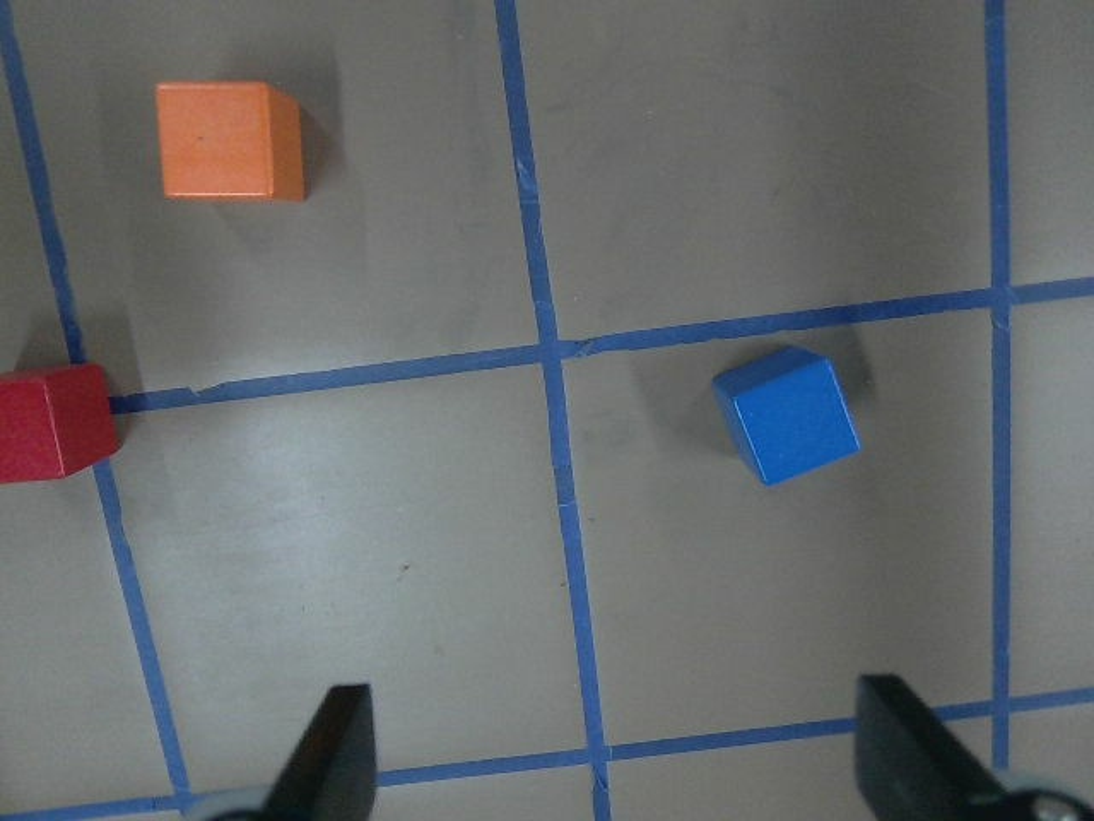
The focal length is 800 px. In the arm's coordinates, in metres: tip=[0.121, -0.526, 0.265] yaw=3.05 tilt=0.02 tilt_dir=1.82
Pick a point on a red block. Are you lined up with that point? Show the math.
Red block: at (58, 431)
Where the gripper would land: (569, 449)
Offset right in the image ≈ -0.244 m
Offset up in the image ≈ 0.024 m
Image right, in the arm's axes = (cos(yaw), sin(yaw)) = (cos(3.05), sin(3.05)) = (-0.996, 0.091)
Image up, in the arm's axes = (-sin(yaw), cos(yaw)) = (-0.091, -0.996)
Move = offset right × image right + offset up × image up = -0.244 × (-0.996, 0.091) + 0.024 × (-0.091, -0.996) = (0.241, -0.046) m
New position = tip + move = (0.121, -0.526) + (0.241, -0.046) = (0.362, -0.572) m
Length of the move = √(0.241² + (-0.046)²) = 0.245 m
Lined up (within 0.02 m)? 0.245 ≥ 0.02, so no
